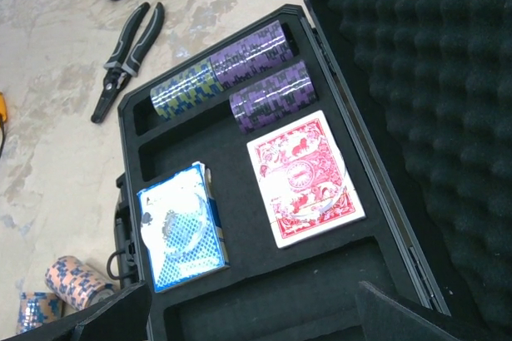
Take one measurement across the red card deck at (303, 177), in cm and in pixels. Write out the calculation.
Actual size ≈ 6.5 cm
Edges: (261, 193), (344, 163)
Size in pixels = √((344 - 261)² + (193 - 163)²) = 88 px
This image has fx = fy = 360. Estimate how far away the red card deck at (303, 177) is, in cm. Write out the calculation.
Depth = focal length × actual size / size in pixels = 360 × 6.5 / 88 = 26.6 cm
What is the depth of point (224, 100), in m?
0.322
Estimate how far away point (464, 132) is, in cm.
21.0
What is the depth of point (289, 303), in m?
0.273
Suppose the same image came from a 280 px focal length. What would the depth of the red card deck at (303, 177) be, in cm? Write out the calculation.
Depth = focal length × actual size / size in pixels = 280 × 6.5 / 88 = 20.7 cm
